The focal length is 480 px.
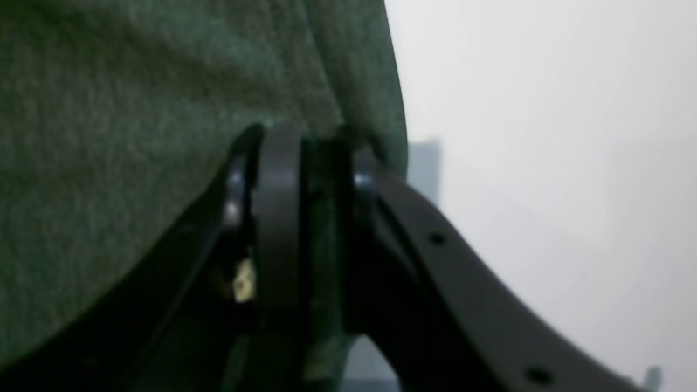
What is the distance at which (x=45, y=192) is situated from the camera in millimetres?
118

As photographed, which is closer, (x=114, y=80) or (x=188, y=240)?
(x=188, y=240)

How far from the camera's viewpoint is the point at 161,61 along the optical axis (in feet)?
0.374

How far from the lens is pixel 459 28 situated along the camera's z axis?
108mm

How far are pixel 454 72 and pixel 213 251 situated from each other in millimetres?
68

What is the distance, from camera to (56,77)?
11.3cm

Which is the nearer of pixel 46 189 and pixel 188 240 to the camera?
pixel 188 240

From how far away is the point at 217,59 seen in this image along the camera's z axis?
4.51 inches

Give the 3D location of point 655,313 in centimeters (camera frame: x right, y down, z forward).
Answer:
(8.2, 3.2, 13.5)

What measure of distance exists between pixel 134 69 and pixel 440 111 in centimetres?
7.4

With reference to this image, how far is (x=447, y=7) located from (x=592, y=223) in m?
0.065

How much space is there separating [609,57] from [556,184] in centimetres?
3.1

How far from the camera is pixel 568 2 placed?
0.109 metres

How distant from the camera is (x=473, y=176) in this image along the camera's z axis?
119mm

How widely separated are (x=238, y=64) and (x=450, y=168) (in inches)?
2.24

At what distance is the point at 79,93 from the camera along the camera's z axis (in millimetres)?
114

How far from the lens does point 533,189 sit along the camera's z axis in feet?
0.397

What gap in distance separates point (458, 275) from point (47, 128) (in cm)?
10.5

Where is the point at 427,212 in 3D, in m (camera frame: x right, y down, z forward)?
(0.014, 0.003, 0.088)

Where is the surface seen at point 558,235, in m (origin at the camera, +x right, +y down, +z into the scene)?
(0.053, 0.010, 0.125)
